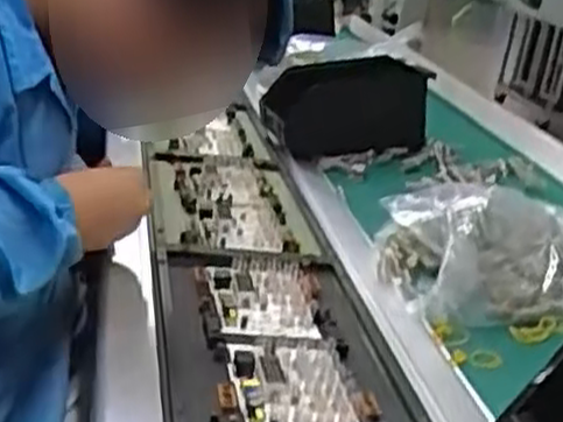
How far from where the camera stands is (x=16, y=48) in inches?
29.50

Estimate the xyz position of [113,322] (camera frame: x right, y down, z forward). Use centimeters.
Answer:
(-16.7, 11.1, 88.0)

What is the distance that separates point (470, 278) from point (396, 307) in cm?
7.4

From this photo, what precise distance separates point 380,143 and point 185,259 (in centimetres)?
52.0

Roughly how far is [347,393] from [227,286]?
0.675ft

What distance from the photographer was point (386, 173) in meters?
1.26

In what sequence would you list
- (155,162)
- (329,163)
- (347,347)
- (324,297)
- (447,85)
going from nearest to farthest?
(347,347), (324,297), (155,162), (329,163), (447,85)

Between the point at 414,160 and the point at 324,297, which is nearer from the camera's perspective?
the point at 324,297

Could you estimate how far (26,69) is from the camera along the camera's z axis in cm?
76.4

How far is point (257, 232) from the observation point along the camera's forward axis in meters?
1.00

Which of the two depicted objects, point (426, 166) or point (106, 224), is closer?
point (106, 224)

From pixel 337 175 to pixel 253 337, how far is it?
1.716 feet

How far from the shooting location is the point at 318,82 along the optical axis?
4.445ft

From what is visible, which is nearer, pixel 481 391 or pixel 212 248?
pixel 481 391

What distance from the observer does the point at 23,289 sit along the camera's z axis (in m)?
0.73

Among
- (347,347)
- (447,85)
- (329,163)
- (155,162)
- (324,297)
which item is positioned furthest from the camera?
(447,85)

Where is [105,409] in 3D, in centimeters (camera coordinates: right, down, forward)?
(-17.6, 19.9, 88.4)

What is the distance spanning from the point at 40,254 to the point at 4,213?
0.04m

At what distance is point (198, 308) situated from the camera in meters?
0.81

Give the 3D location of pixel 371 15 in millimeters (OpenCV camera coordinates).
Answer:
(252, -549, 2520)

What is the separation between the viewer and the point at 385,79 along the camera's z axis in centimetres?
134.5

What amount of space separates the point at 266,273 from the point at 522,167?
512 millimetres

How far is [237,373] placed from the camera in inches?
28.01
